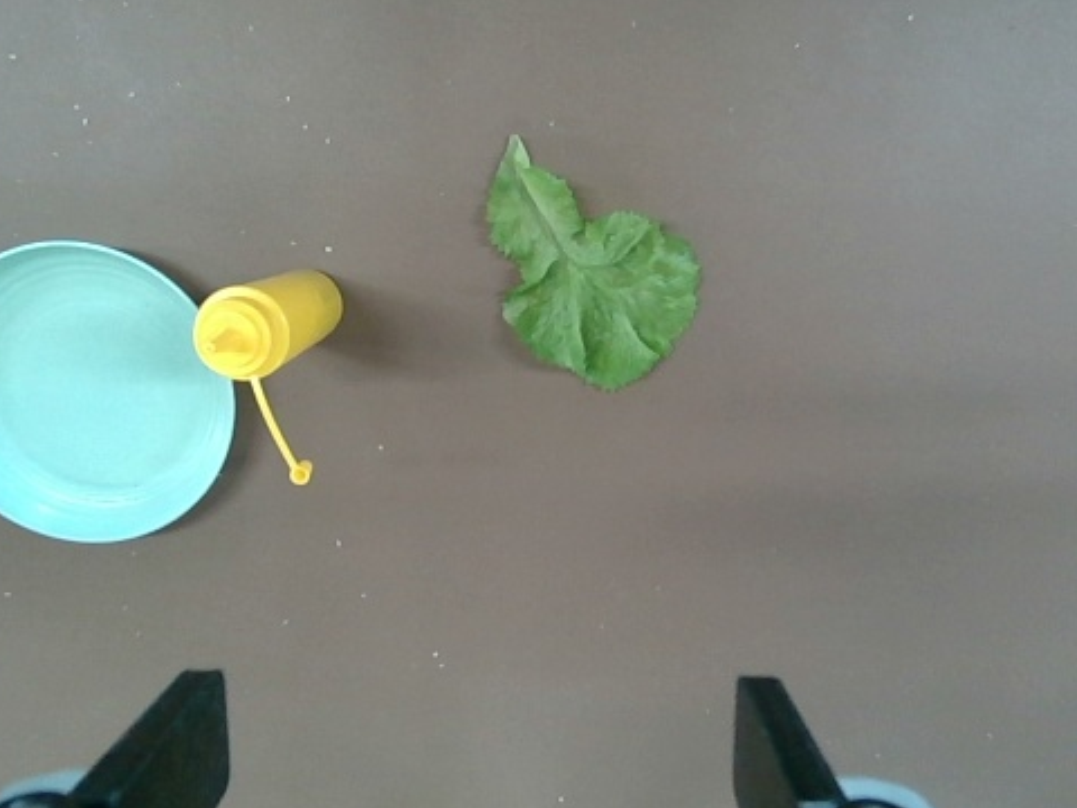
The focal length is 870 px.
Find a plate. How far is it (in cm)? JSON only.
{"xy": [75, 405], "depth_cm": 57.2}
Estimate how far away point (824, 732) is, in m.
0.642
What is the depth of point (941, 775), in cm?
65.1
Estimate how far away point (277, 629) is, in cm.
61.8
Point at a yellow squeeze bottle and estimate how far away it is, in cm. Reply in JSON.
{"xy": [254, 326], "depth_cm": 42.0}
